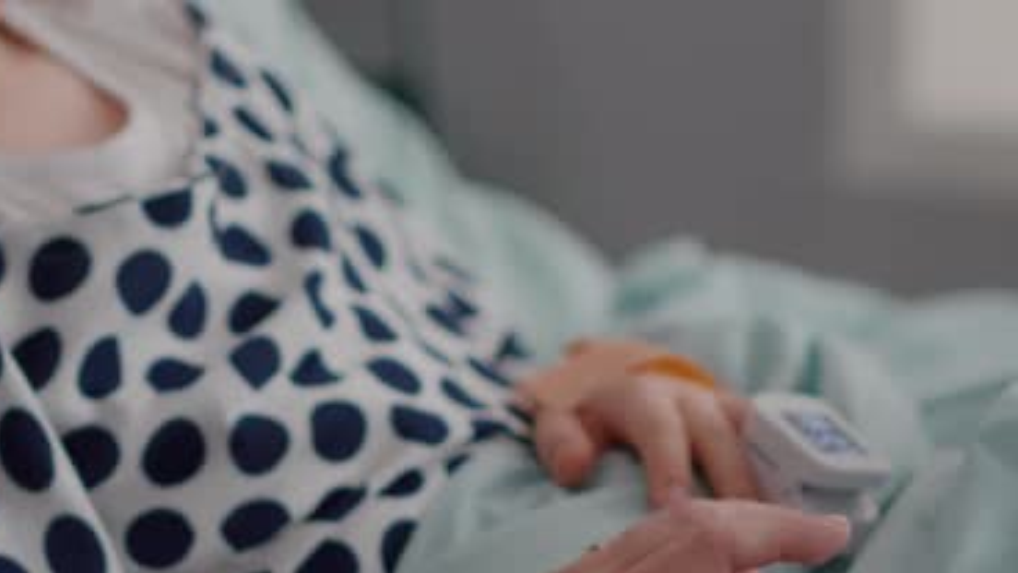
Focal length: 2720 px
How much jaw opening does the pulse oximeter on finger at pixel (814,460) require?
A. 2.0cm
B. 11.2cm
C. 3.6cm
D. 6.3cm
C
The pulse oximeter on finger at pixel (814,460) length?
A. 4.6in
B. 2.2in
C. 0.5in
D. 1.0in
B
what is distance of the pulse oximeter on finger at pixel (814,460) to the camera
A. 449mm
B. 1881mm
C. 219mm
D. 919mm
D
